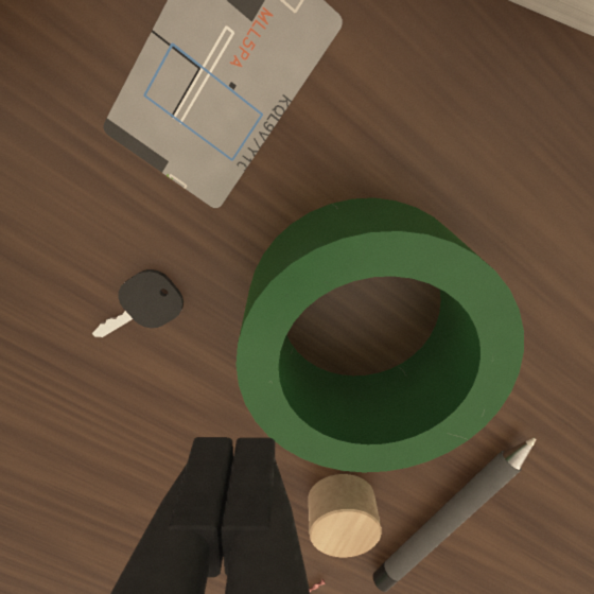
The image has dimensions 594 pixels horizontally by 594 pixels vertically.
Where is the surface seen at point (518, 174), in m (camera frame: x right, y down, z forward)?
(0.092, -0.051, 0.180)

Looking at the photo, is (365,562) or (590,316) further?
(365,562)

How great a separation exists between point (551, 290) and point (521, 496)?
14.0 centimetres

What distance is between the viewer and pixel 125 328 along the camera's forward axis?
0.686 ft

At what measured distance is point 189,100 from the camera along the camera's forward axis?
165 millimetres

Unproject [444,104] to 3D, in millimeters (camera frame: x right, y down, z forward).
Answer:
(58, -75, 168)

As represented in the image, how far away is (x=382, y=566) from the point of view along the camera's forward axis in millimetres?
283

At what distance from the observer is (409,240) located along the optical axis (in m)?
0.141

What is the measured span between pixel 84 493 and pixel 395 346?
0.203 m

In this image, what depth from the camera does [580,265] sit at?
0.648ft

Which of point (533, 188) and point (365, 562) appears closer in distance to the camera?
point (533, 188)

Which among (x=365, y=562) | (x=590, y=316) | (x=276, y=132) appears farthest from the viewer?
(x=365, y=562)

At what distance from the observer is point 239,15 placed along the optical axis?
0.504 feet

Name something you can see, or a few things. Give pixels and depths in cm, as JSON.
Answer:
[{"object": "key", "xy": [145, 302], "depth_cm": 20.0}, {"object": "marker", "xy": [452, 514], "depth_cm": 25.3}, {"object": "card", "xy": [217, 86], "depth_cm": 16.3}, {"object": "cylinder", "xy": [343, 516], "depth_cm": 23.2}]

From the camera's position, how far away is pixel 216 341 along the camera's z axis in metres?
0.213

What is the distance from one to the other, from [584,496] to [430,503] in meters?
0.094

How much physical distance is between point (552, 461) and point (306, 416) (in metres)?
0.168

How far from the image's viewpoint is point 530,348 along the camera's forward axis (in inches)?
8.53
